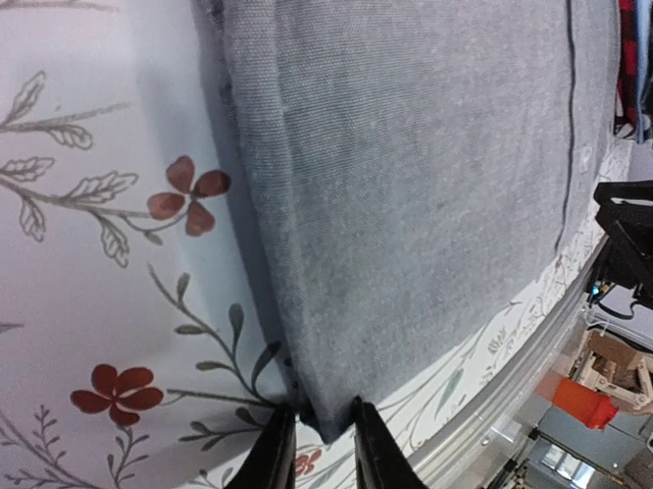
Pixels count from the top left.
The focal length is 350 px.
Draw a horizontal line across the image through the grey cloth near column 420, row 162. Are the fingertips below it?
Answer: Yes
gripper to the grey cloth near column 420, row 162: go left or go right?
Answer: Right
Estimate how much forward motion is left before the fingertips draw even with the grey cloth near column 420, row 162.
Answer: About 0.020 metres
